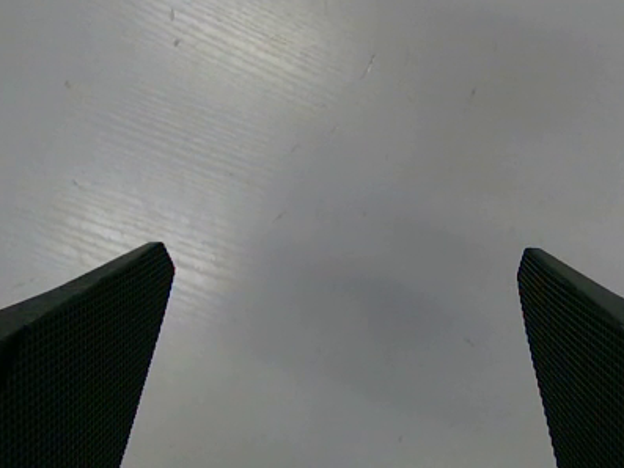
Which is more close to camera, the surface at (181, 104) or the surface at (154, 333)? The surface at (154, 333)
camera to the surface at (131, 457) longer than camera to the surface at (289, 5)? Yes
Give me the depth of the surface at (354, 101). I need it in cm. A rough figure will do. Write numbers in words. Thirty-six centimetres
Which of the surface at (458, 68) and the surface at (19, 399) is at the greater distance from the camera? The surface at (458, 68)
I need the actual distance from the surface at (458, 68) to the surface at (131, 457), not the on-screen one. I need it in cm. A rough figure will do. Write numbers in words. Thirty-one centimetres
